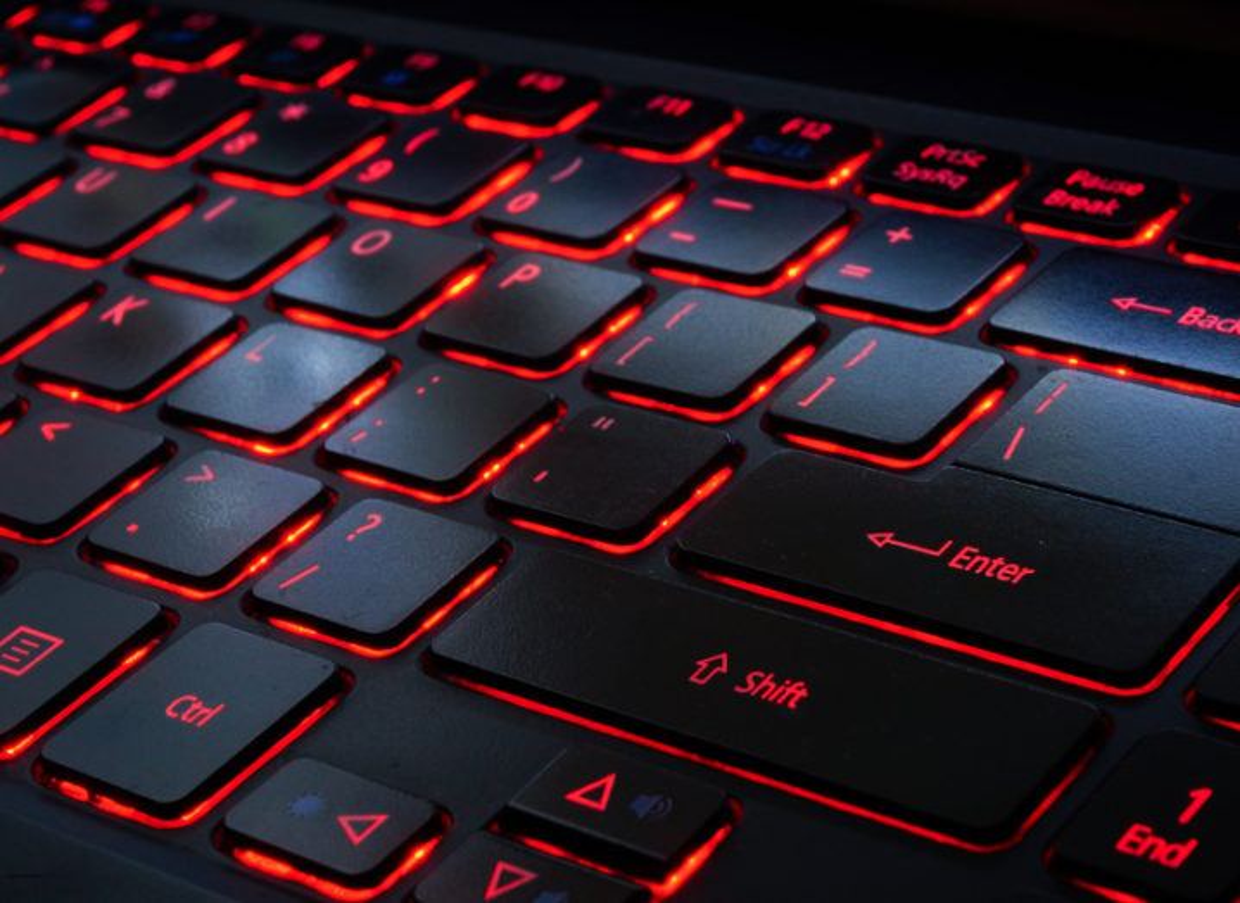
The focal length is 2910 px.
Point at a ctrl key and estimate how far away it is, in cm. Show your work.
Position in the image: (189, 727)
Endpoints: (57, 789), (327, 662)
Size in the image = √((327 - 57)² + (789 - 662)²) = 298 px
Actual size ≈ 2.1 cm
Depth = focal length · actual size / size in the image = 2910 · 2.1 / 298 = 20.5 cm
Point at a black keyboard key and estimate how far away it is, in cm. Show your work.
Position in the image: (774, 696)
Endpoints: (458, 618), (1069, 779)
Size in the image = √((1069 - 458)² + (779 - 618)²) = 632 px
Actual size ≈ 4.3 cm
Depth = focal length · actual size / size in the image = 2910 · 4.3 / 632 = 19.8 cm
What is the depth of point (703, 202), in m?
0.255
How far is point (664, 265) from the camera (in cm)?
24.9
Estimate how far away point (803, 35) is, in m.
0.277
